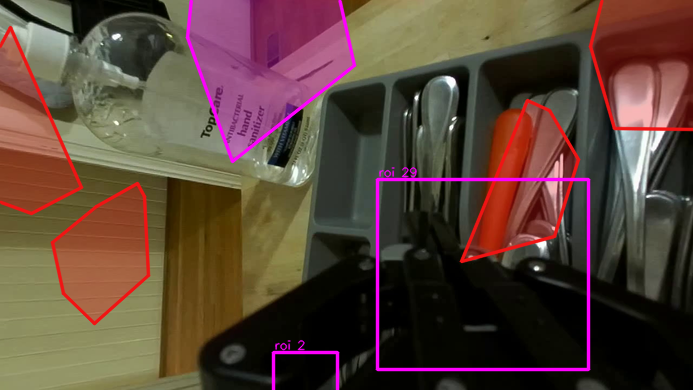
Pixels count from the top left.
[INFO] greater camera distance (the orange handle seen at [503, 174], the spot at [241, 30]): The spot at [241, 30]
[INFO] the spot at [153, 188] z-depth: 2.51 metres
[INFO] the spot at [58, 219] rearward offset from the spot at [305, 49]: 1.65 metres
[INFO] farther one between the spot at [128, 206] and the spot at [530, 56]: The spot at [128, 206]
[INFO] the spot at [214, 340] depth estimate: 0.09 metres
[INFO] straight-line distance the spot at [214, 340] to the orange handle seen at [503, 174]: 0.21 metres
